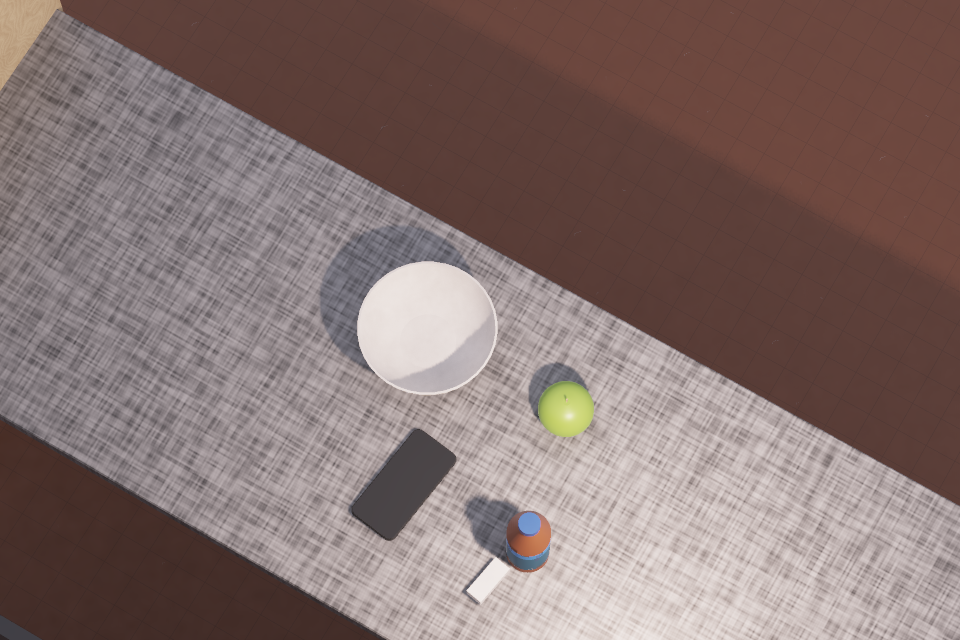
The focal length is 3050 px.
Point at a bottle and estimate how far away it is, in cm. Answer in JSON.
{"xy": [528, 541], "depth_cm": 409.1}
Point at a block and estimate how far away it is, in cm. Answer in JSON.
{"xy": [488, 580], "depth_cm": 418.9}
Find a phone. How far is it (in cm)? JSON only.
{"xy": [403, 484], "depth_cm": 424.0}
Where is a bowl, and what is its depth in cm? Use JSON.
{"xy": [427, 328], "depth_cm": 431.7}
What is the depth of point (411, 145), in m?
5.17
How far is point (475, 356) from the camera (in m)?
4.29
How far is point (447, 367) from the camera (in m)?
4.30
